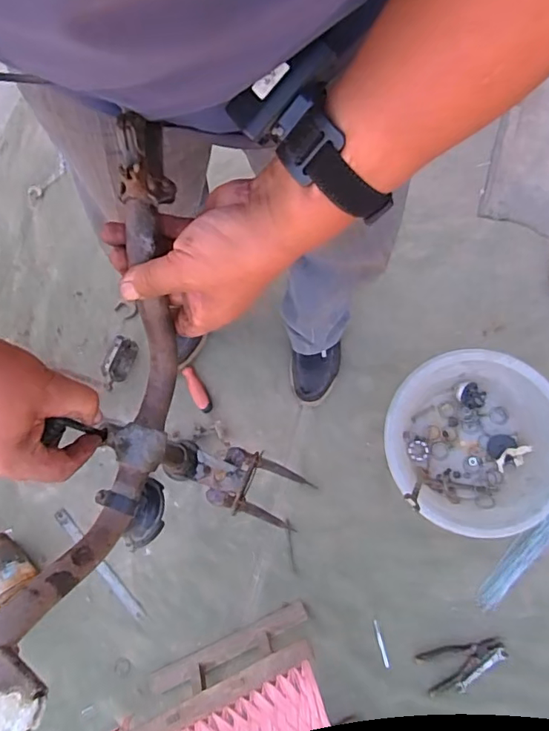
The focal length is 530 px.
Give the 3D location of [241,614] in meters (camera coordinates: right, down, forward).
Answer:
(-0.062, 0.470, 0.992)

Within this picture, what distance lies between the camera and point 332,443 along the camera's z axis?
1089mm

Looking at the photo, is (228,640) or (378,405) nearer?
(228,640)

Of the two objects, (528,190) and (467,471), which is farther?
(528,190)

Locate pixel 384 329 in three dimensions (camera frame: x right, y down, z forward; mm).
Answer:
(239, -78, 1146)

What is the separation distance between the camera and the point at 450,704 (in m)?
0.922

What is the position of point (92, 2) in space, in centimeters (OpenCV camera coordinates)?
(-5.8, -11.6, 16.9)

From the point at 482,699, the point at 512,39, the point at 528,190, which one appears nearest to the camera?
the point at 512,39

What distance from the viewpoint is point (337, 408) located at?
110.5cm

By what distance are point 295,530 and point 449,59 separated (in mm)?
921

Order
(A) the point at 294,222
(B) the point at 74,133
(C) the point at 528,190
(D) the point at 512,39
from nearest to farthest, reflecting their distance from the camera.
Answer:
(D) the point at 512,39
(A) the point at 294,222
(B) the point at 74,133
(C) the point at 528,190

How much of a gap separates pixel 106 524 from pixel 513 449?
87.6cm

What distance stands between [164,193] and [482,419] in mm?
893

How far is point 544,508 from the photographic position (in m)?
0.950

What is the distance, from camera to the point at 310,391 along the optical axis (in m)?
1.073

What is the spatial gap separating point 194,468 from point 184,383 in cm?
55.4

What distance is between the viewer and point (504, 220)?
1197 mm

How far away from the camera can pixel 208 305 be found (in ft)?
1.146

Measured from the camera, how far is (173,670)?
0.976 m

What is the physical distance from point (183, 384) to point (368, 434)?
39.8cm

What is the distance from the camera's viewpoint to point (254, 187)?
0.331m

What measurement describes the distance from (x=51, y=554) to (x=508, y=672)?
0.883 m

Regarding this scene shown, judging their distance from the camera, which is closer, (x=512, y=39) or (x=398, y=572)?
(x=512, y=39)
